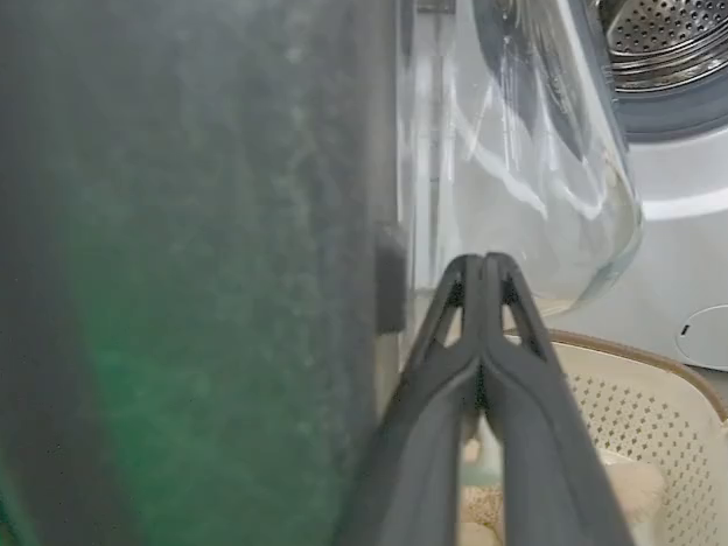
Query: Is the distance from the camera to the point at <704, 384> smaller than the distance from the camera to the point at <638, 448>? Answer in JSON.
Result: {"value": true}
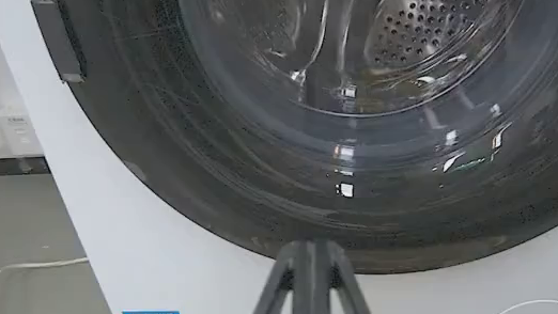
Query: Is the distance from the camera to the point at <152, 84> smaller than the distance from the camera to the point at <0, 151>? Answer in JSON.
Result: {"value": true}
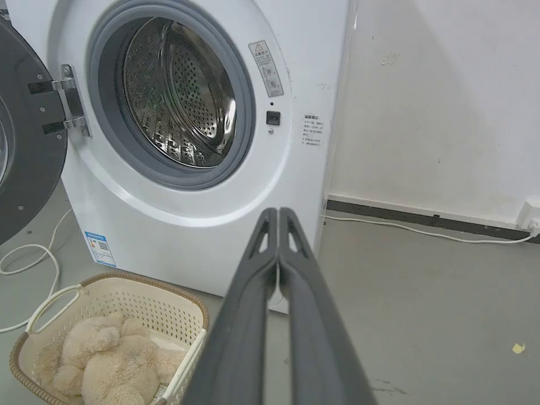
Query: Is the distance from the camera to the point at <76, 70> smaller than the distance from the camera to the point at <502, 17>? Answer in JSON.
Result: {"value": true}
